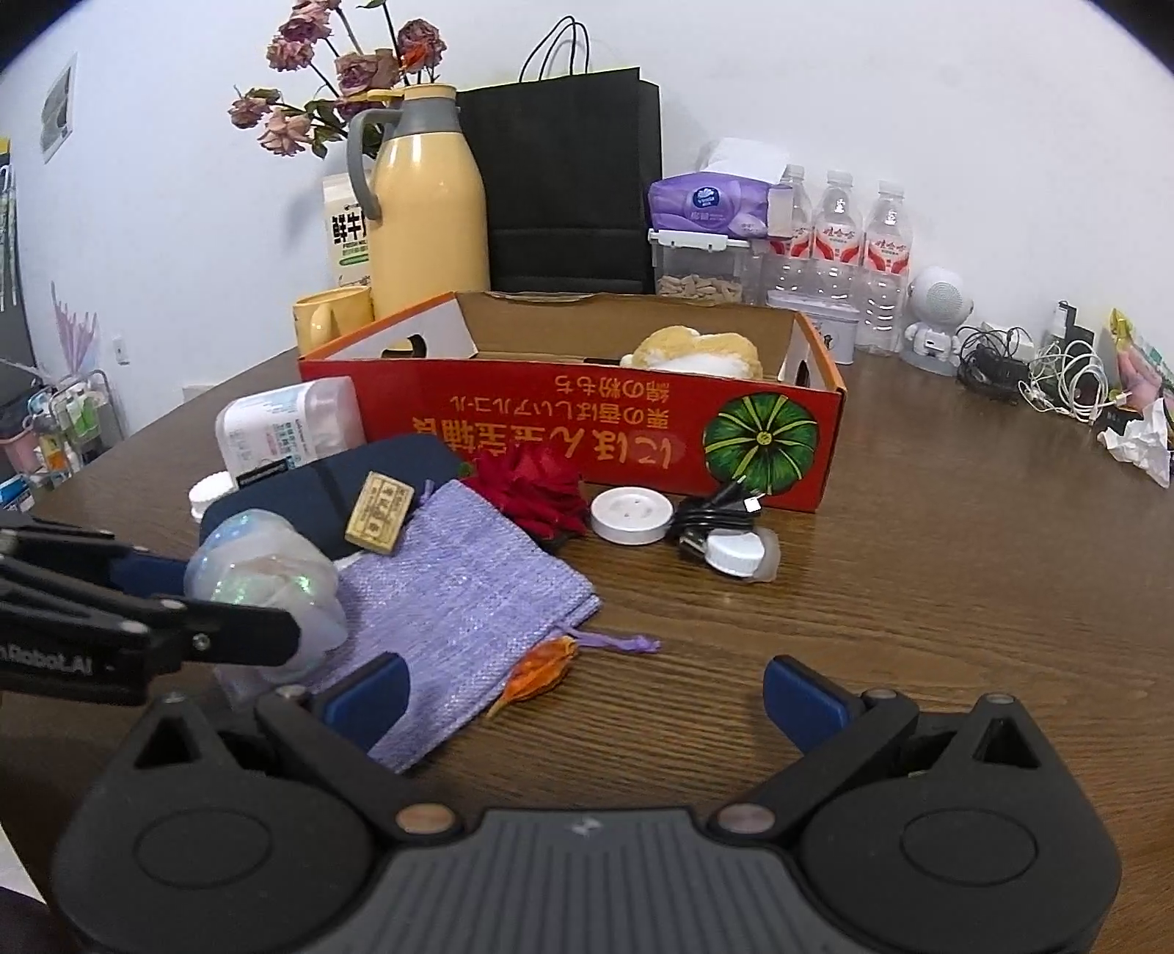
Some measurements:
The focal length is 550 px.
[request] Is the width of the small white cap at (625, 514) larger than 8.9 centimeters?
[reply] Nope
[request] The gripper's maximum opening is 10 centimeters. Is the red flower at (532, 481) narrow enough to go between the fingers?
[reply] Yep
